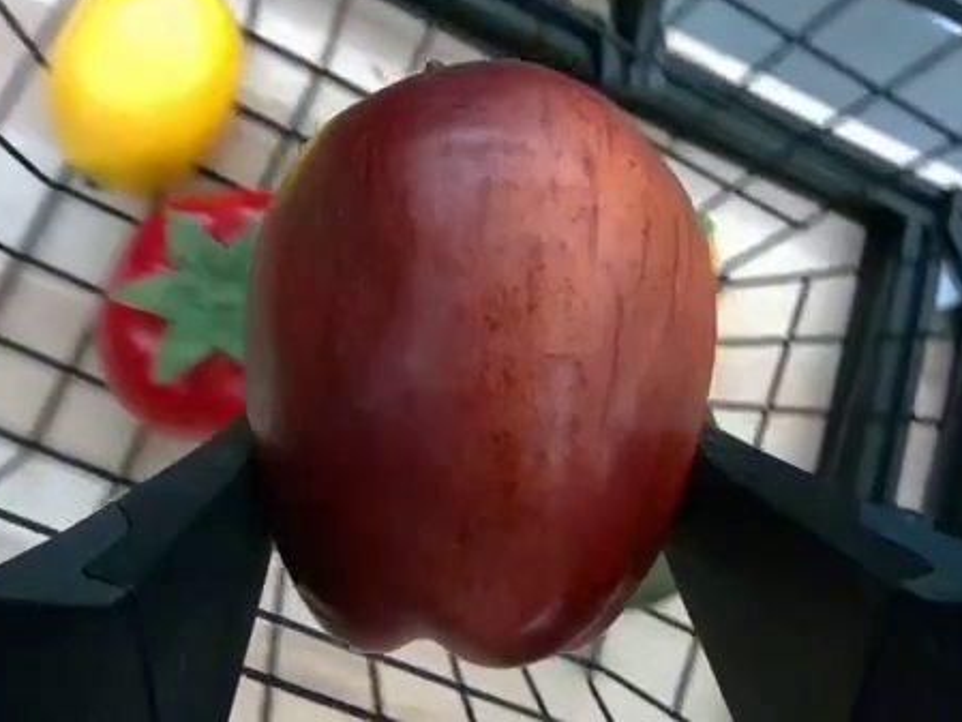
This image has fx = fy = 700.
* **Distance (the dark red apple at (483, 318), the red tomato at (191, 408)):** 118 mm
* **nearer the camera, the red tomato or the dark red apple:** The dark red apple
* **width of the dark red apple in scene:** 56 mm
